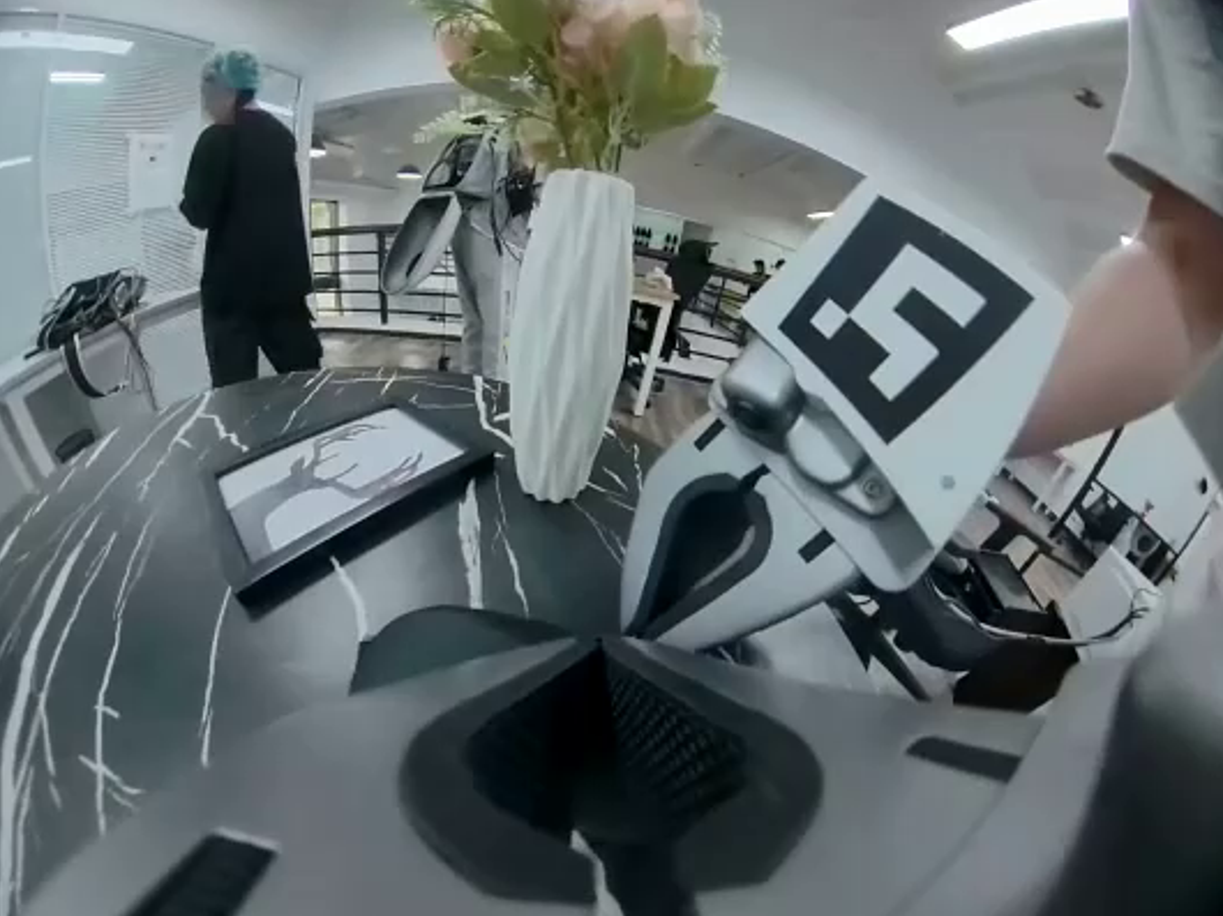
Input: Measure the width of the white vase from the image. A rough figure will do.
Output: about 7 cm
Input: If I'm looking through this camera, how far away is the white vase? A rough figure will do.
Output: about 18 cm
